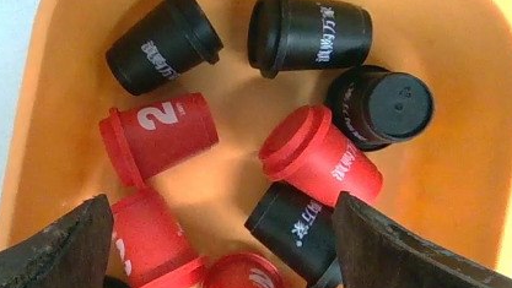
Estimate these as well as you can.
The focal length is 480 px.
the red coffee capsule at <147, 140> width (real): 2.6 centimeters
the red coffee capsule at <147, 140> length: 4.4 centimeters
